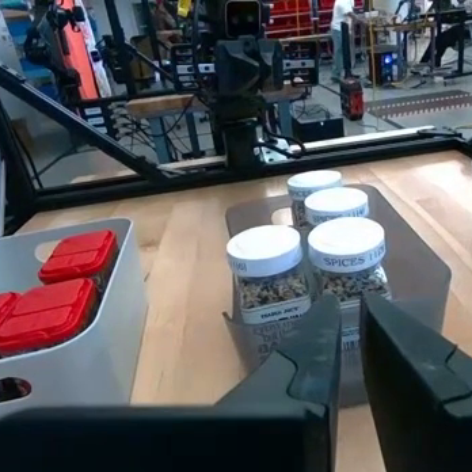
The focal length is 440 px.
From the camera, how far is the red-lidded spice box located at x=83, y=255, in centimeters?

33.9 cm

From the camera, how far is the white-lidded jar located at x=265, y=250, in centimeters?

25.6 cm

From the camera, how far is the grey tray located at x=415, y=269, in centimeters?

31.0 cm

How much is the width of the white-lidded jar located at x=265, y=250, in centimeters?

4.1 cm

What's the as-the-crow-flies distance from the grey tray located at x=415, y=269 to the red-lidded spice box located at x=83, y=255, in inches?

9.9 in

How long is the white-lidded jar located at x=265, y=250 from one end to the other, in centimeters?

5.8 cm

